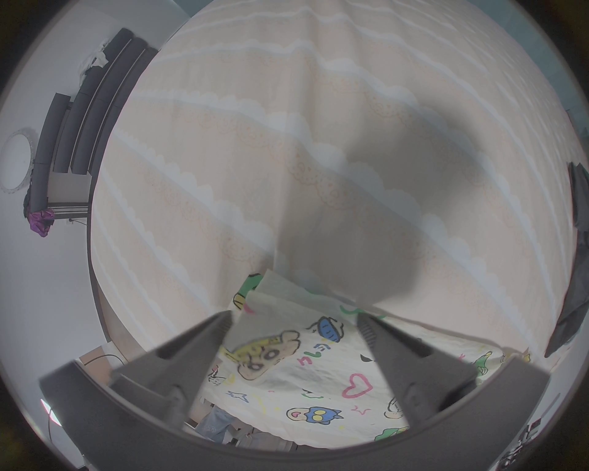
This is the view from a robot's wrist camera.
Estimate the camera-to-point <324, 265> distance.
0.103 m
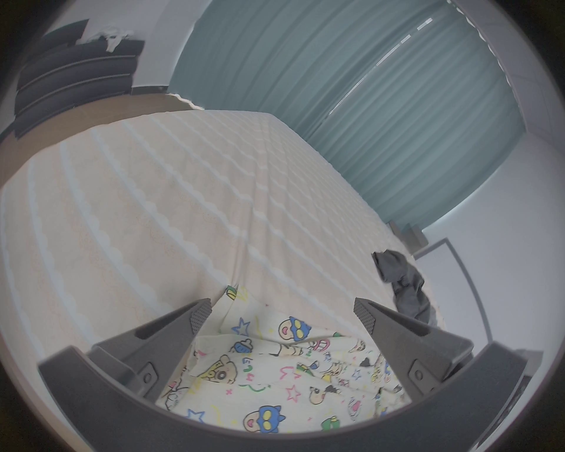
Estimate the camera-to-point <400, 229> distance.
1.635 m
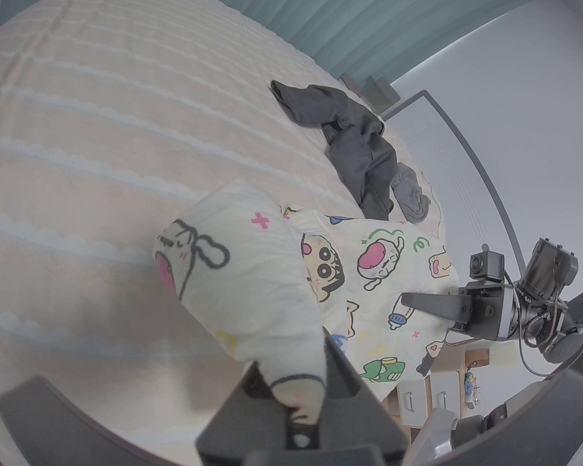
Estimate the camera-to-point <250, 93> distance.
0.335 m
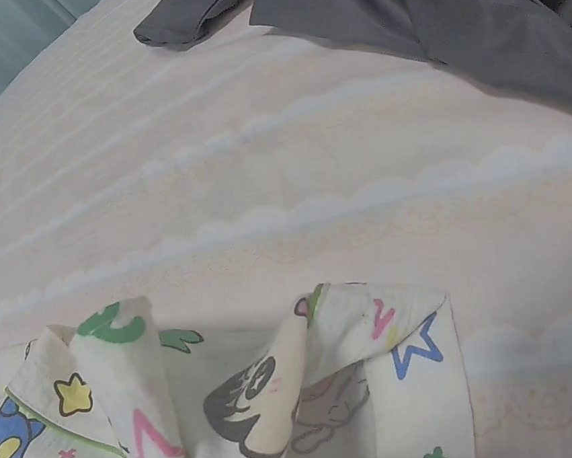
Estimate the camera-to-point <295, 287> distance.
0.150 m
